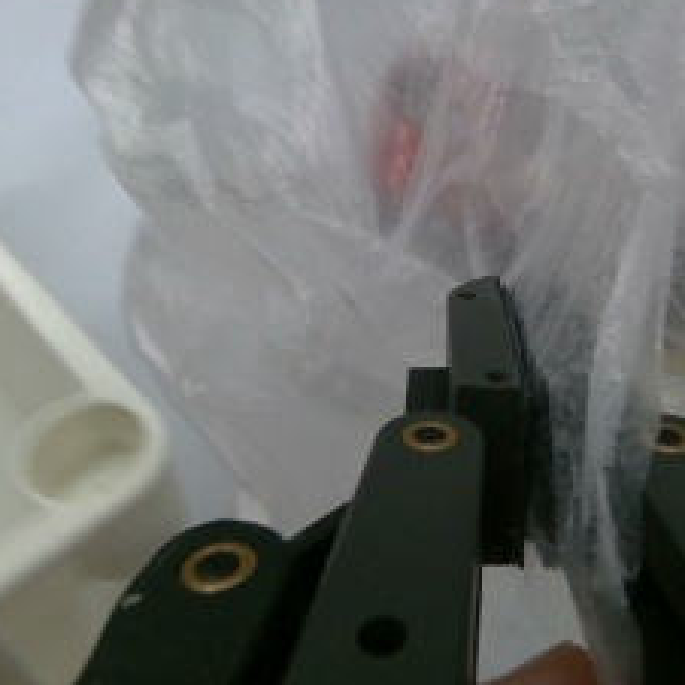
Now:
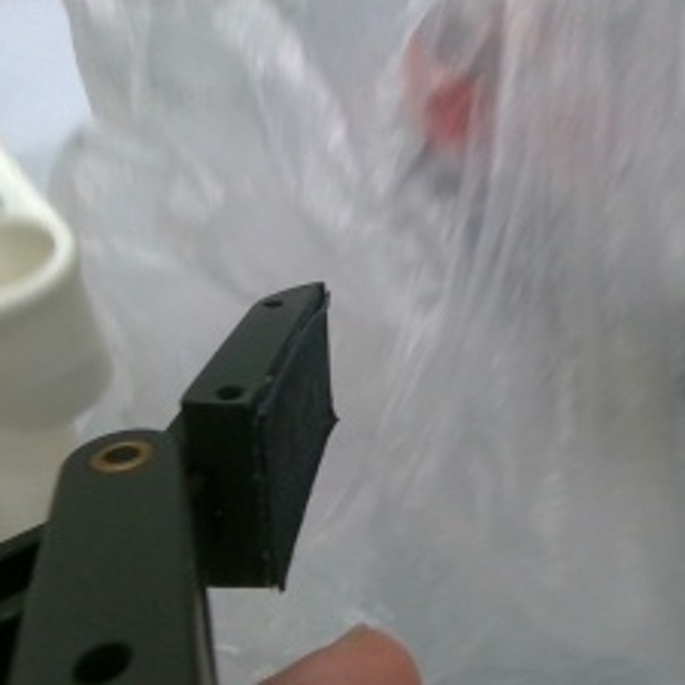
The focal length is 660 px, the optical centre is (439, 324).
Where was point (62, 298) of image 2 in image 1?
[164, 484]
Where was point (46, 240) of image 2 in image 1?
[132, 420]
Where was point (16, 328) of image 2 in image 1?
[128, 517]
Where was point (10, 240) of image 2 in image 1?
[101, 425]
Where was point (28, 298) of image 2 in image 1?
[138, 492]
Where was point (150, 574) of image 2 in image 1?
on the gripper
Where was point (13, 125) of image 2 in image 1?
out of view
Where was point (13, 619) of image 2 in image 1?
on the gripper
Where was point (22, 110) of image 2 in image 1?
out of view
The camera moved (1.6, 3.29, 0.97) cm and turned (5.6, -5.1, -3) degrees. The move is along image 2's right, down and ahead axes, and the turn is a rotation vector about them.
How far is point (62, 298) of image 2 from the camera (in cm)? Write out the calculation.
Same point in image 1: (164, 484)
Lens distortion: small
Corrected for the turn = (164, 484) rotated by (-5.6, 5.1, 3) degrees = (215, 534)
Disparity in y = 534 − 298 = 236 px
Pixels from centre = 534 − 324 = 210 px
Depth = (focal length × move down − pixels from centre × move ahead) ÷ disparity = (660 × 3.29 − 210 × 0.97) ÷ 236 = (2171.4 − 203.7) ÷ 236 = 1967.7 ÷ 236 = 8.3 cm
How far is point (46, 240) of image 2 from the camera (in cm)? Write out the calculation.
Same point in image 1: (132, 420)
Lens distortion: small
Corrected for the turn = (132, 420) rotated by (-5.6, 5.1, 3) degrees = (190, 468)
Disparity in y = 468 − 240 = 228 px
Pixels from centre = 468 − 324 = 144 px
Depth = (focal length × move down − pixels from centre × move ahead) ÷ disparity = (660 × 3.29 − 144 × 0.97) ÷ 228 = (2171.4 − 139.68) ÷ 228 = 2031.72 ÷ 228 = 8.9 cm
